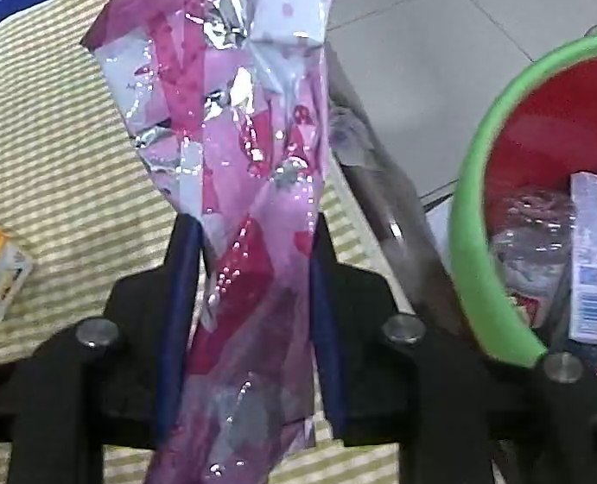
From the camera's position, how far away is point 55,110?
39.6cm

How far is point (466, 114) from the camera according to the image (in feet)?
3.99

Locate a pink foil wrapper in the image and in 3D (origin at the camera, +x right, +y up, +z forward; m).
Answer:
(246, 159), at (-0.011, 0.018, 0.117)

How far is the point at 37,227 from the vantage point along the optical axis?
1.149 feet

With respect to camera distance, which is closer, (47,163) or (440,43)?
(47,163)

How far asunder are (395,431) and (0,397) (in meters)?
0.06

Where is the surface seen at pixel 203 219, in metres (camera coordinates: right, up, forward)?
(-0.021, 0.005, 0.117)

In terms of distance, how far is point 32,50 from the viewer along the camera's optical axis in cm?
43.6

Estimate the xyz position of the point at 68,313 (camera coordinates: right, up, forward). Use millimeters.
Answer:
(-142, -52, 316)

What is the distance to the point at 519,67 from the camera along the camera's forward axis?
1.24 m

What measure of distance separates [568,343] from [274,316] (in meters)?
0.27

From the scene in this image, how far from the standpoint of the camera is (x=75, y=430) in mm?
66

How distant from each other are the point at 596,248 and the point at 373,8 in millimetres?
1285

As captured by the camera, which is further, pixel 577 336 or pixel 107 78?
pixel 577 336

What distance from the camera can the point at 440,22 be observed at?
1350mm

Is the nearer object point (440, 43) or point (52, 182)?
point (52, 182)

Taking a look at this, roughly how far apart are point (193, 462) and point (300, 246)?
0.167 feet

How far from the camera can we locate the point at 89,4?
1.448 feet
